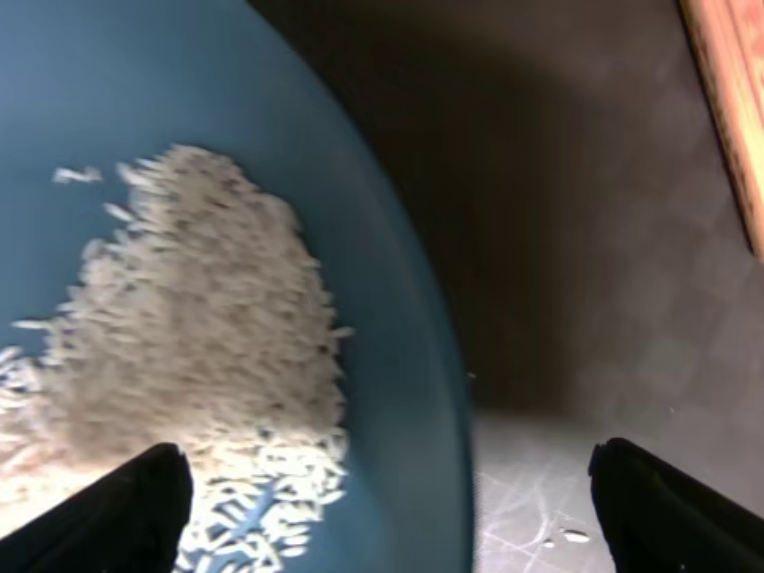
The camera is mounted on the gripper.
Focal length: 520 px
how do i move the hand so it points straight at the dish at (113,80), left/right and up/down
=> left: 0.059 meters, then up: 0.064 meters
From this vantage point, how far off is the dish at (113,80)?
=> about 0.113 meters
